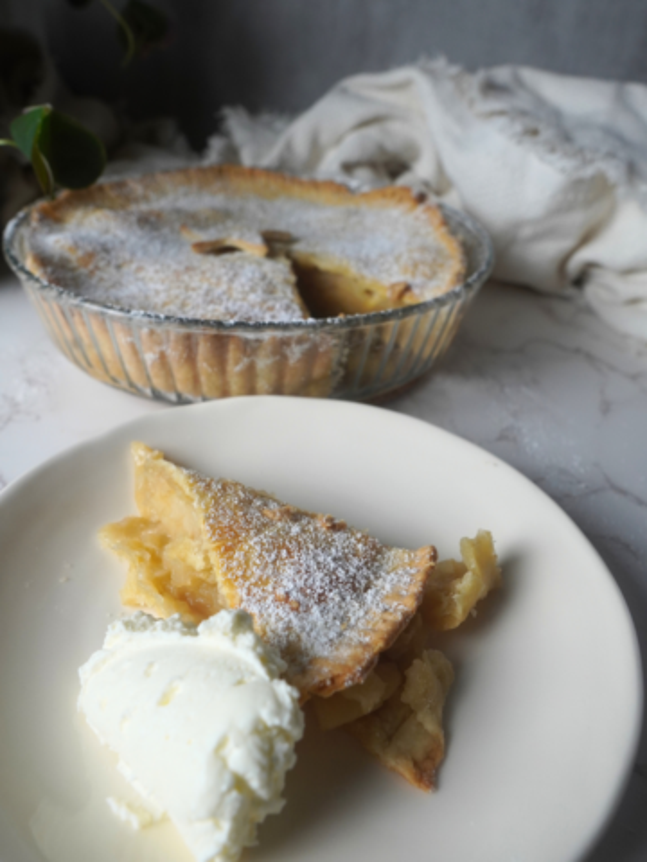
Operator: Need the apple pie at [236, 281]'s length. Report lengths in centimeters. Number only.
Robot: 20.8
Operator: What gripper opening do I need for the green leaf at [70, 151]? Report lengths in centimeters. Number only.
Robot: 3.9
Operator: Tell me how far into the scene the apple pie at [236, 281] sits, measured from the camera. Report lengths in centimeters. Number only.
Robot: 50.3
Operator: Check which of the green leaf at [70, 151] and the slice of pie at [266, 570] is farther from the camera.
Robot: green leaf
